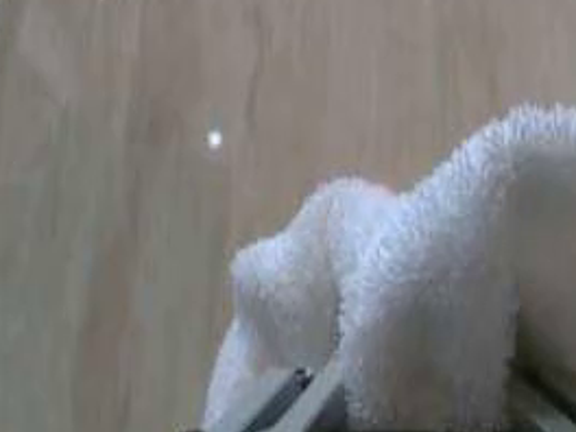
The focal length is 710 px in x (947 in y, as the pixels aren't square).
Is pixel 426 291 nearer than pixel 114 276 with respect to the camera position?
Yes

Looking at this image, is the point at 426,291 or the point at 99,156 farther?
the point at 99,156

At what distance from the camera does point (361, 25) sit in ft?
1.264

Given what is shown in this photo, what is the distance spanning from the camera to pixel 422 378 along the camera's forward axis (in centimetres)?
14.8

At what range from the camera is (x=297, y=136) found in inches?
14.68

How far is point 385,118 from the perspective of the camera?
366 mm

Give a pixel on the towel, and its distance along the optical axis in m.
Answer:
[537, 265], 0.149 m

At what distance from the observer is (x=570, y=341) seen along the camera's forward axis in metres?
0.152

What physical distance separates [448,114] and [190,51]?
0.147 m

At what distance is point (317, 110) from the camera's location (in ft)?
1.231

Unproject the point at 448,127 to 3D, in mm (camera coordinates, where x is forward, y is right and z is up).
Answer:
(356, 83, 34)

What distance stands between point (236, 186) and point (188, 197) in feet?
0.083

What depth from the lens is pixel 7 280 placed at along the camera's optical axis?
0.380 metres

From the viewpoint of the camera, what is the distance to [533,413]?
142 mm

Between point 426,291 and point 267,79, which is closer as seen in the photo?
point 426,291

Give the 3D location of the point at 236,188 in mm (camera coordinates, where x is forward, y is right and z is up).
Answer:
(371, -25, 12)

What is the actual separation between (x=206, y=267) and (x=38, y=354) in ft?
0.282

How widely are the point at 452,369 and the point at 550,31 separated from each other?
0.844 feet
